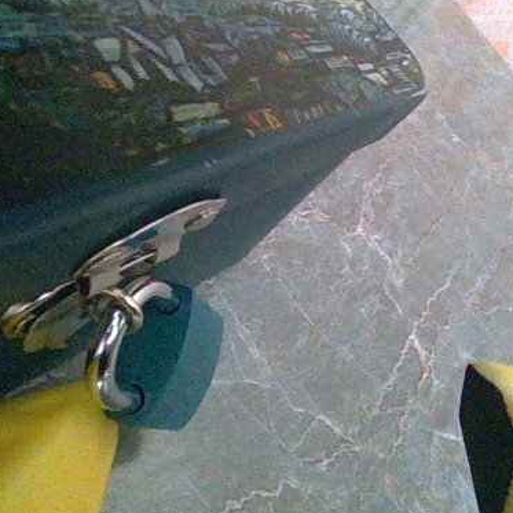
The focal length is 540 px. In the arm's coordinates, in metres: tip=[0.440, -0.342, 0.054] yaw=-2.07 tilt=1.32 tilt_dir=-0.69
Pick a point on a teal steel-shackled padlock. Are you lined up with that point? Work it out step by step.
Teal steel-shackled padlock: pixel (167, 358)
Going straight down, the gripper lands at: (180, 461)
Error right in the image ≈ -0.020 m
Error up in the image ≈ 0.004 m
Image right, in the arm's axes = (cos(yaw), sin(yaw)) = (cos(-2.07), sin(-2.07)) = (-0.479, -0.878)
Image up, in the arm's axes = (-sin(yaw), cos(yaw)) = (0.878, -0.479)
Move = error right * image right + error up * image up = -0.020 * (-0.479, -0.878) + 0.004 * (0.878, -0.479) = (0.013, 0.016) m
Target = tip + move = (0.440, -0.342) + (0.013, 0.016) = (0.453, -0.326) m
Length of the move = sqrt(0.013^2 + 0.016^2) = 0.021 m
Lined up (within 0.02 m)? 0.021 >= 0.02, so no
